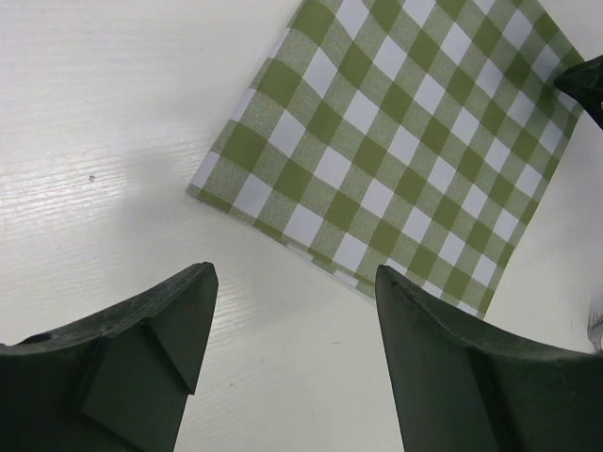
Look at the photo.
Input: For alignment with the checked cloth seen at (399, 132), would you move the gripper left or right?
Output: Right.
Input: how far in front of the tool tip is the checked cloth, along the approach
Report lengths in cm. A rough figure will do.
Output: Close to 17cm.
